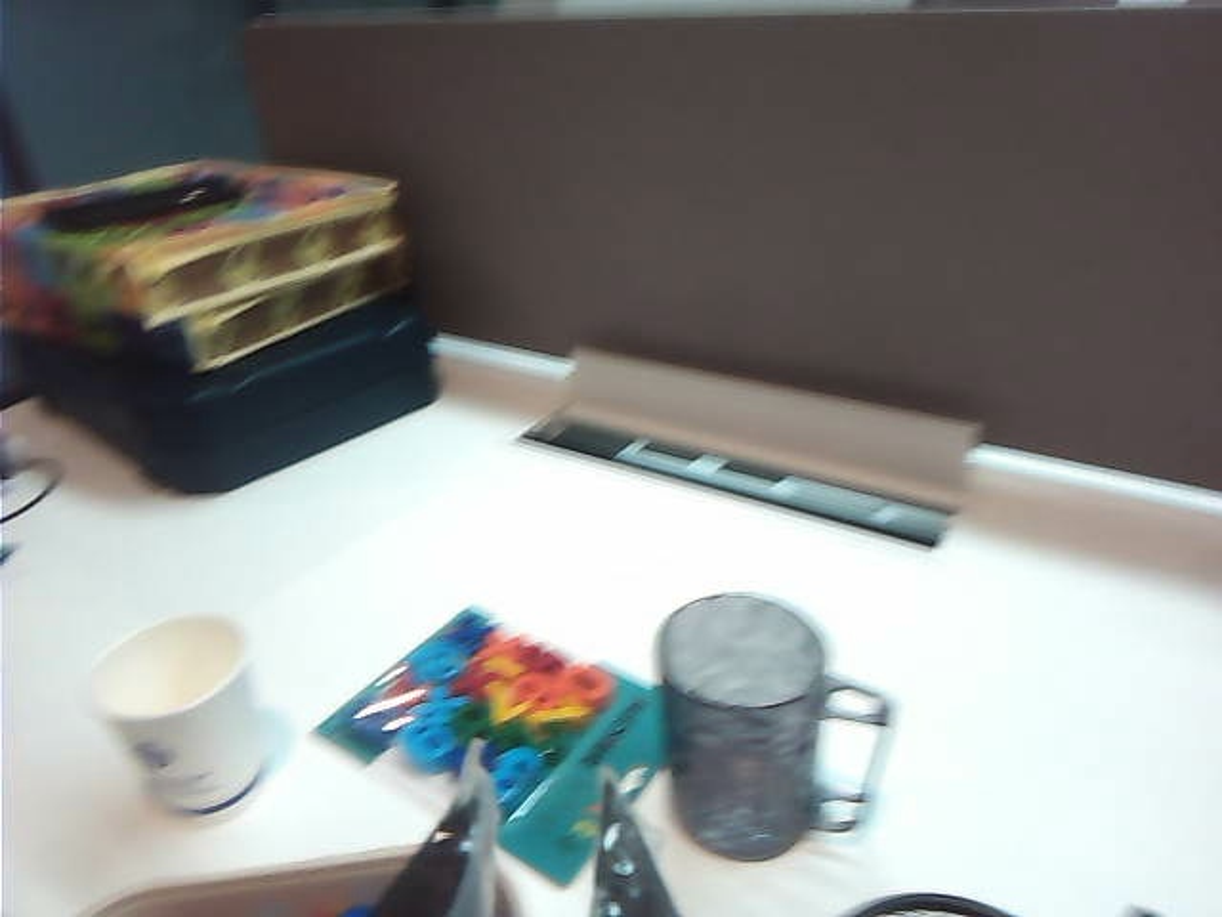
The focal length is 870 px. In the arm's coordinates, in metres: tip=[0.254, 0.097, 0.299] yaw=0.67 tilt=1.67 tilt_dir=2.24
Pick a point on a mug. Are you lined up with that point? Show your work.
Mug: pixel (749, 688)
Where the gripper would land if lowered vertically: below the picture
Offset right in the picture ≈ 0.053 m
Offset up in the picture ≈ 0.220 m
Picture right, in the arm's axes = (cos(yaw), sin(yaw)) = (cos(0.67), sin(0.67)) = (0.784, 0.621)
Picture up, in the arm's axes = (-sin(yaw), cos(yaw)) = (-0.621, 0.784)
Move = offset right × picture right + offset up × picture up = 0.053 × (0.784, 0.621) + 0.220 × (-0.621, 0.784) = (-0.095, 0.205) m
Goal = tip + move = (0.254, 0.097) + (-0.095, 0.205) = (0.159, 0.302) m
Length of the move = √((-0.095)² + 0.205²) = 0.226 m
Lined up (within 0.02 m)? 0.226 ≥ 0.02, so no
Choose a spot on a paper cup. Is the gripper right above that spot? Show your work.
Paper cup: pixel (172, 688)
Where the gripper would land if lowered vertically: below the picture
Offset right in the picture ≈ -0.235 m
Offset up in the picture ≈ 0.278 m
Picture right, in the arm's axes = (cos(yaw), sin(yaw)) = (cos(0.67), sin(0.67)) = (0.784, 0.621)
Picture up, in the arm's axes = (-sin(yaw), cos(yaw)) = (-0.621, 0.784)
Move = offset right × picture right + offset up × picture up = -0.235 × (0.784, 0.621) + 0.278 × (-0.621, 0.784) = (-0.357, 0.072) m
Goal = tip + move = (0.254, 0.097) + (-0.357, 0.072) = (-0.103, 0.169) m
Length of the move = √((-0.357)² + 0.072²) = 0.364 m
Lined up (within 0.02 m)? 0.364 ≥ 0.02, so no
